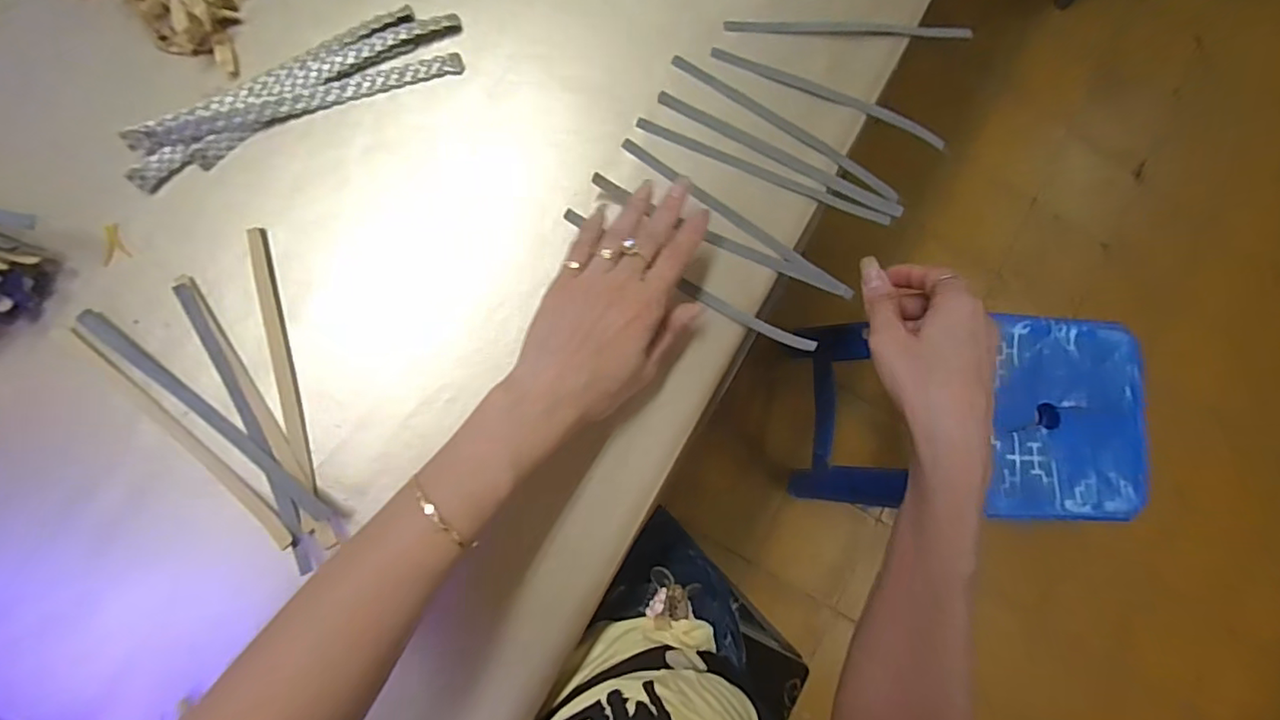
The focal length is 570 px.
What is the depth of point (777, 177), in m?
0.40
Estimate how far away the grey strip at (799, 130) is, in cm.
41.1
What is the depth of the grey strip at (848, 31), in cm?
42.2
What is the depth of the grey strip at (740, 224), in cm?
39.4
